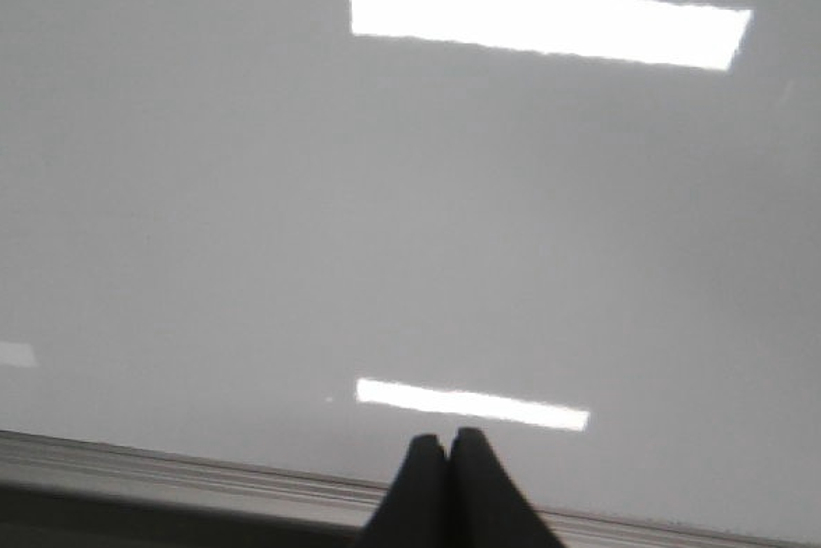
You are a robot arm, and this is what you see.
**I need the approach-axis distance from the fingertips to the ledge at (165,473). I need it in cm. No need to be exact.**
12

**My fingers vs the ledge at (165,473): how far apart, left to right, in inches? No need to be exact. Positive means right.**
-4

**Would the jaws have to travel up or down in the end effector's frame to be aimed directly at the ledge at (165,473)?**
down

